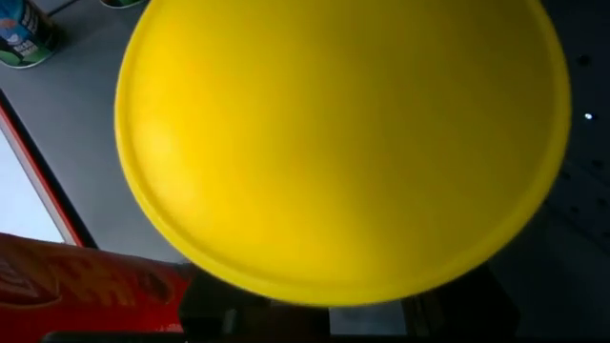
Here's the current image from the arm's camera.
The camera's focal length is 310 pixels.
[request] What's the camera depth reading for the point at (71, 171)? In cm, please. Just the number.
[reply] 28
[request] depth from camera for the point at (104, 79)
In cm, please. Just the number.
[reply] 32
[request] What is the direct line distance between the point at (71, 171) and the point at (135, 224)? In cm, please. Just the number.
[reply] 9
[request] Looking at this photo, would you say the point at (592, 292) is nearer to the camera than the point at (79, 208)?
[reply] Yes.
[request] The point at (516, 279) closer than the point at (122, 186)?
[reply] Yes.
